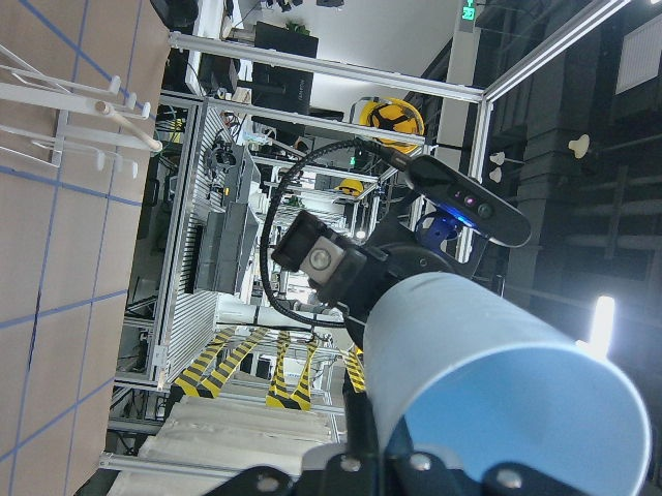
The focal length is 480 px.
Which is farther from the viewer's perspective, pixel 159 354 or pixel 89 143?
pixel 159 354

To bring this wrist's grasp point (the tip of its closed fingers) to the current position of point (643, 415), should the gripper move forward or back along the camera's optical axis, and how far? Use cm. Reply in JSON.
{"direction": "back", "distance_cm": 2.3}

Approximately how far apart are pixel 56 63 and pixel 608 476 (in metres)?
0.928

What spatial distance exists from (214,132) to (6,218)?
5.002 ft

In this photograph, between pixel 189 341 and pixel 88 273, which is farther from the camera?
pixel 189 341

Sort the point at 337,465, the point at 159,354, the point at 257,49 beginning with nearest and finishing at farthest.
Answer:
the point at 337,465
the point at 257,49
the point at 159,354

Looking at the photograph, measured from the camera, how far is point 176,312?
6.555 ft

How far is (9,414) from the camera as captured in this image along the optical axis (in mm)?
822

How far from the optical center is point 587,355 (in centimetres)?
13.2

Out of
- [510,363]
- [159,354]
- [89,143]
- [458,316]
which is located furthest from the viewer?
[159,354]

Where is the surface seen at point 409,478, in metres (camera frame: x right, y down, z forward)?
(0.017, 0.051, 0.107)

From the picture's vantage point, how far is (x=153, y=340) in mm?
1884

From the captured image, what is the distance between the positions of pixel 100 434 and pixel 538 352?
1.411 metres

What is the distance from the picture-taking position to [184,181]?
191.7cm

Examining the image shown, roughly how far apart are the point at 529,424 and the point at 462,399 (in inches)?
1.03

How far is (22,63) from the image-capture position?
0.693 meters

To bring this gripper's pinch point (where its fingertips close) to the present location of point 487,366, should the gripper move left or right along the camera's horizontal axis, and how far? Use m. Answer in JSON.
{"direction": "right", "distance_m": 0.047}

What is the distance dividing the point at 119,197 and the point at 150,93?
308 mm

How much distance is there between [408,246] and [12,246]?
738 mm

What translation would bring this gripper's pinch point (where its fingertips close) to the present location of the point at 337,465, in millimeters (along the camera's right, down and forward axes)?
(-12, -7, -48)

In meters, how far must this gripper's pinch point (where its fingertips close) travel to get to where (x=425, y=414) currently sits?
0.040

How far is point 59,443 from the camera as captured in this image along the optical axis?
1.042 meters

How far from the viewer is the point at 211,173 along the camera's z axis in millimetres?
2181

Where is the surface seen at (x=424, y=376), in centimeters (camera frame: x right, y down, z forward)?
(2.3, 3.2, 12.2)

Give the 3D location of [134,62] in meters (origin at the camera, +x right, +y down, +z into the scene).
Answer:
(-0.468, -0.442, 1.128)

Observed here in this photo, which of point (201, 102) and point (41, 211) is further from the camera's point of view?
point (201, 102)

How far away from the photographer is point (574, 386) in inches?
6.14
